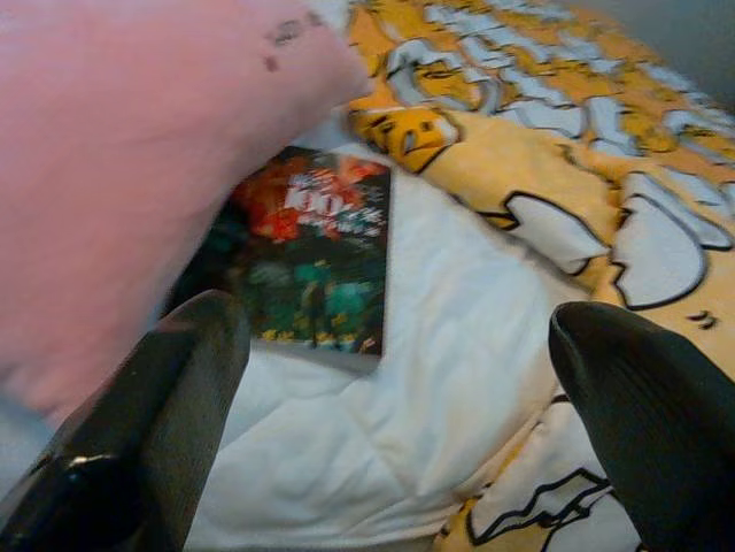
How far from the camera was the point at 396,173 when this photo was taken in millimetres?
453

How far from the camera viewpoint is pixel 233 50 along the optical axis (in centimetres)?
29.2

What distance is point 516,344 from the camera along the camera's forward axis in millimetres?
355

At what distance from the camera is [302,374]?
0.959 feet

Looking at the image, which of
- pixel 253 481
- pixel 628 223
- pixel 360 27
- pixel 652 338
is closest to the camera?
pixel 652 338

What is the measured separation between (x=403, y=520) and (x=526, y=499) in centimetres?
8.1

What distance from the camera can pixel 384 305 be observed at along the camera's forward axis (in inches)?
12.79

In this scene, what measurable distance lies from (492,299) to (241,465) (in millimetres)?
221

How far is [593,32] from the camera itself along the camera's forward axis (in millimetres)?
1021

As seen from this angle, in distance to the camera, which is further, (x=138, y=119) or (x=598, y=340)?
(x=138, y=119)

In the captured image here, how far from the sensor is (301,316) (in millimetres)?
302

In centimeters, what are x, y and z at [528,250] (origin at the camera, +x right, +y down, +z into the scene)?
(14.8, -2.1, 43.0)

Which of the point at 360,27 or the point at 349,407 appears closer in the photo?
the point at 349,407

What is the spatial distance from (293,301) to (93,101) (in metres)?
0.16

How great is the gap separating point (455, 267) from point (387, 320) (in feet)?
0.32

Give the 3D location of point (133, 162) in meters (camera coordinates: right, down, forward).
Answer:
(-0.114, -0.053, 0.227)

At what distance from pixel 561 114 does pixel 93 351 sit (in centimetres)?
66.1

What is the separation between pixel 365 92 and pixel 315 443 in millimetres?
322

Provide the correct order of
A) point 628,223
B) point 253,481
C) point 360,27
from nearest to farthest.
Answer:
1. point 253,481
2. point 628,223
3. point 360,27

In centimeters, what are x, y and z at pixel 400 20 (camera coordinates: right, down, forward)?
(5.0, -38.6, 71.4)

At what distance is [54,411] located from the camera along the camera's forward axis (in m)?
0.20

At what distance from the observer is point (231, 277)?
309 millimetres

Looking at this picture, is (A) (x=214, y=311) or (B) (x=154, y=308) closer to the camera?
(A) (x=214, y=311)
